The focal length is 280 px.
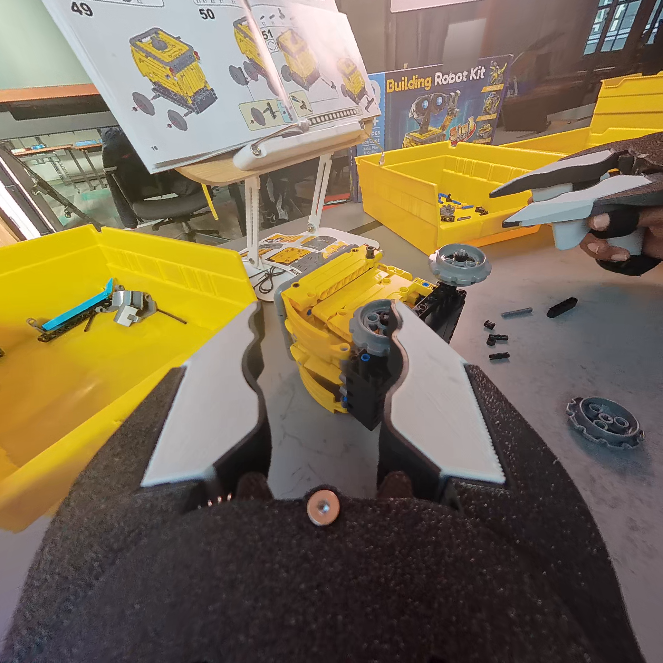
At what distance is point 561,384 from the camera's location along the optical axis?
22.5 centimetres

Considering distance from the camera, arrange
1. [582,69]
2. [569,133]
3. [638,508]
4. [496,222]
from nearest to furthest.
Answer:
1. [638,508]
2. [496,222]
3. [569,133]
4. [582,69]

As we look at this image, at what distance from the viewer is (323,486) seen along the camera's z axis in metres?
0.180

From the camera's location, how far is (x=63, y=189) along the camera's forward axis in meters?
3.836

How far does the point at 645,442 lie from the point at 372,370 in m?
0.194

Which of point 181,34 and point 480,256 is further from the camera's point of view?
point 181,34

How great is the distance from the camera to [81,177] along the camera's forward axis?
3.898 metres

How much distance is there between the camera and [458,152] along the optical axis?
21.90 inches

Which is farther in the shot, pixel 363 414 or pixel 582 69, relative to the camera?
pixel 582 69

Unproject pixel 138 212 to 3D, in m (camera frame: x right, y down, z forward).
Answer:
(-1.302, -0.803, 1.877)

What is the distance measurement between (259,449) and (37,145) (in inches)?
223.96

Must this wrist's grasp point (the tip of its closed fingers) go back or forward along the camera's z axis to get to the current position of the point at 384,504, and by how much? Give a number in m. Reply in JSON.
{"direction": "back", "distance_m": 0.099}

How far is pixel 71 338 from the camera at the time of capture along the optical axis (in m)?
0.334

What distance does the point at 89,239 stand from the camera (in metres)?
0.366

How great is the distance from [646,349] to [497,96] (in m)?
0.601

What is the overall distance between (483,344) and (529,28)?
764 millimetres

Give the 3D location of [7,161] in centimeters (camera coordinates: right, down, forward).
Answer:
(-287.7, -151.4, 247.2)

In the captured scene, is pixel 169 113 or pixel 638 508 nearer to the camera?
pixel 638 508

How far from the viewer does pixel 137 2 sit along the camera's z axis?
0.702 ft

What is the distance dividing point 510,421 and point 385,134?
0.665m

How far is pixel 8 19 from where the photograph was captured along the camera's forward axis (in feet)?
6.659

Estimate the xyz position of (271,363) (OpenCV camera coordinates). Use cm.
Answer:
(-6.0, 3.2, 27.8)

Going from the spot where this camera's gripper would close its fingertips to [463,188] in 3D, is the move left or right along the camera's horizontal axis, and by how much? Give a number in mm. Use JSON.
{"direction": "right", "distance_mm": 265}

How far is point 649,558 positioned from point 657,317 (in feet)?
0.782

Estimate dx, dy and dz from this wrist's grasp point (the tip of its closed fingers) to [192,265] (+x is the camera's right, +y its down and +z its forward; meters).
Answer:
(-0.143, -0.054, 0.133)

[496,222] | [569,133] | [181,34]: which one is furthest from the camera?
[569,133]

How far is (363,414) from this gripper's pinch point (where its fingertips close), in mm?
84
